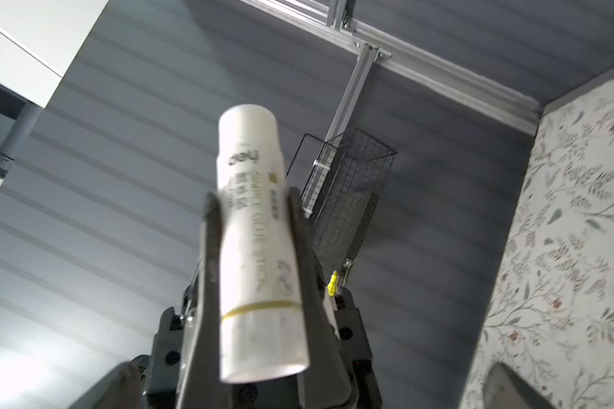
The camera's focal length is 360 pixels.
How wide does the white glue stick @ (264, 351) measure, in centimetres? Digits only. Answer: 2.2
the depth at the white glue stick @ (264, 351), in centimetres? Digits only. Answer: 9.7
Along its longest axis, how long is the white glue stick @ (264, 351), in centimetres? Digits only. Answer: 8.9
